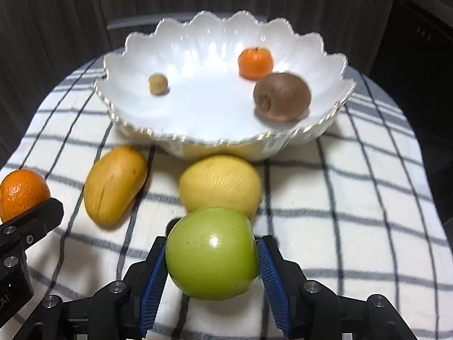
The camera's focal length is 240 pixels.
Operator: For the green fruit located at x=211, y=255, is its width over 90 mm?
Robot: no
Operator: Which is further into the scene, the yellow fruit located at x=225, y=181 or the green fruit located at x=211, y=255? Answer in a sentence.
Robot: Between the yellow fruit located at x=225, y=181 and the green fruit located at x=211, y=255, the one lying at greater depth is the yellow fruit.
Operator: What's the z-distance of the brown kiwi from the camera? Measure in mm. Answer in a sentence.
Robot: The range from the camera to the brown kiwi is 209 mm.
